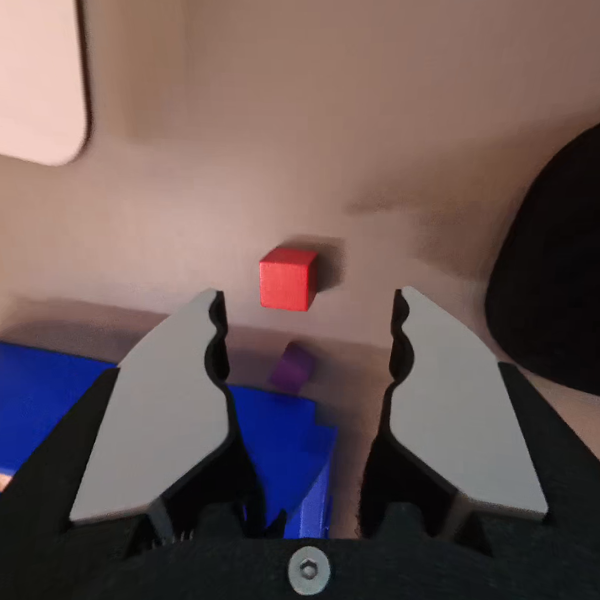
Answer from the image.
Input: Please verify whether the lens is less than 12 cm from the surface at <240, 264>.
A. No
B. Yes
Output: A.
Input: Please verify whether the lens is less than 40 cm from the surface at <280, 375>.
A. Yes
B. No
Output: A.
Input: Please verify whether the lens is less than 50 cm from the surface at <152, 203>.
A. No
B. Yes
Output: B.
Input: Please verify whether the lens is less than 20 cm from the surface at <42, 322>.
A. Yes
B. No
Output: B.
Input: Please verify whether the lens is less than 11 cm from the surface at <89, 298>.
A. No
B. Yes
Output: A.
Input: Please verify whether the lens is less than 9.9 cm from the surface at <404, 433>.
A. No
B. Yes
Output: B.
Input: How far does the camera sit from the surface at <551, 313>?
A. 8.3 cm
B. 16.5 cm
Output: B.
